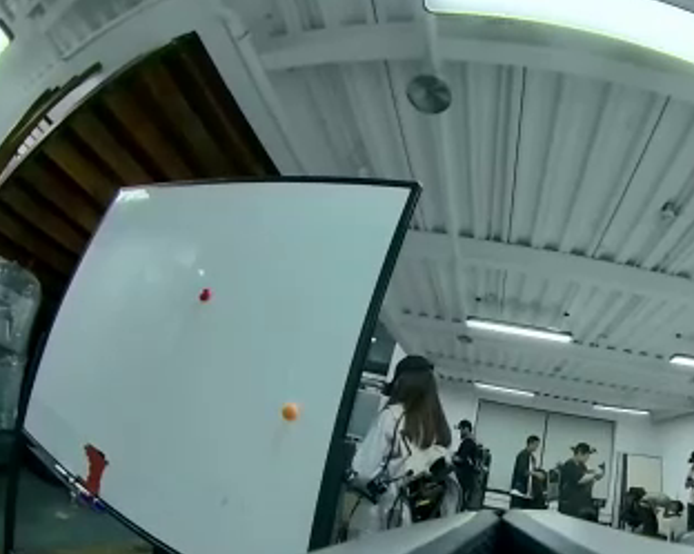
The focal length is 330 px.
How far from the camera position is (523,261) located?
94.14 inches

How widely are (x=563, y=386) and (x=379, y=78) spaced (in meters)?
4.022

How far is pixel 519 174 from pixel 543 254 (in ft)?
2.616

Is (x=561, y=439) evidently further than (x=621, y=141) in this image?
Yes

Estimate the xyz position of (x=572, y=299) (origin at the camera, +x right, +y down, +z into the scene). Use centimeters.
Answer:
(213.9, 16.1, 272.8)

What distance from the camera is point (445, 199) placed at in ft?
7.243

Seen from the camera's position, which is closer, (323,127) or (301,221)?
(301,221)

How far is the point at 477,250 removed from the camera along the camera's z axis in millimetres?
2566

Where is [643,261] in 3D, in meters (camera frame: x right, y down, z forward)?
(2.255, -0.220, 1.939)

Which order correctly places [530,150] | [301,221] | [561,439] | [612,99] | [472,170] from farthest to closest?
[561,439] → [472,170] → [530,150] → [612,99] → [301,221]

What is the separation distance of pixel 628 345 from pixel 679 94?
11.170 ft

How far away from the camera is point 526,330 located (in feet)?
9.374

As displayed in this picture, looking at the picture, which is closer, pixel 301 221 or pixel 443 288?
pixel 301 221

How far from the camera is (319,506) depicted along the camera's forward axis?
49.7 cm

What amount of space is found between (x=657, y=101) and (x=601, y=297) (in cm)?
201.2

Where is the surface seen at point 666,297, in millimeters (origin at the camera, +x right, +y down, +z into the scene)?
(2467, 65, 1844)

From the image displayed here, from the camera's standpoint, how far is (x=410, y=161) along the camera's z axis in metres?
2.241

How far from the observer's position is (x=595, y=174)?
1621 millimetres

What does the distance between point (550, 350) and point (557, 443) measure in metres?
1.426

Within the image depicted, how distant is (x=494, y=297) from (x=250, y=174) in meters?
2.525

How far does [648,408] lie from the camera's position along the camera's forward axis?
3.154m

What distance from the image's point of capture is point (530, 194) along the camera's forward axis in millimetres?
2004

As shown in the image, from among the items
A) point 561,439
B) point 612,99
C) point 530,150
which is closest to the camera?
point 612,99
